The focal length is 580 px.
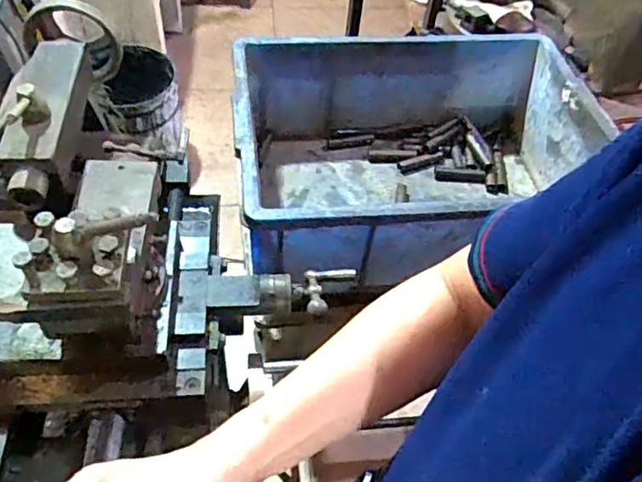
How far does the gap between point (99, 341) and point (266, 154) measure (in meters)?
0.495

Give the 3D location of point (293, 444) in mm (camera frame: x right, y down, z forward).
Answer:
(-17, 127, 359)

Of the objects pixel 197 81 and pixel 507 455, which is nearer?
pixel 507 455

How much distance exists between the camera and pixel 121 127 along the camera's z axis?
157.8 cm

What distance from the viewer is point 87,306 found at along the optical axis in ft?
1.389

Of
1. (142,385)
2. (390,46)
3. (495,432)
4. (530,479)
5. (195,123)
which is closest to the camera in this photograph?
(530,479)

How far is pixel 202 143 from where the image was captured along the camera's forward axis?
6.474 ft

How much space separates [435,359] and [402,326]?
0.102 ft

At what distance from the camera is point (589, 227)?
10.14 inches

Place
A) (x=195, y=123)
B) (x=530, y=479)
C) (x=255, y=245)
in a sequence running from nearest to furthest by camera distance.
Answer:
(x=530, y=479) → (x=255, y=245) → (x=195, y=123)

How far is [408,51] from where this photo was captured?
33.89 inches

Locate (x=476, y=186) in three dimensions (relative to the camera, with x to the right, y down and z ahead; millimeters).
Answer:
(240, -85, 890)

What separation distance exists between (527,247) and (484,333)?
52 millimetres

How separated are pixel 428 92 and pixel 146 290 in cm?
59.6

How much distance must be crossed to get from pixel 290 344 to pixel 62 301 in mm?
457

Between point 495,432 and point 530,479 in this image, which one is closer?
point 530,479

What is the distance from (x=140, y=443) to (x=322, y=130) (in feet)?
1.856

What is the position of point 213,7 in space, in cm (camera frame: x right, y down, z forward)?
(-47.4, -102.8, 253.1)

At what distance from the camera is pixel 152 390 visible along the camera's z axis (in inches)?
19.49

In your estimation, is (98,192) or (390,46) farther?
(390,46)

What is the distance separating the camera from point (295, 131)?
0.928 meters

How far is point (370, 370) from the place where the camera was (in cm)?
37.5

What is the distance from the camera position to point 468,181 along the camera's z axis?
35.13 inches
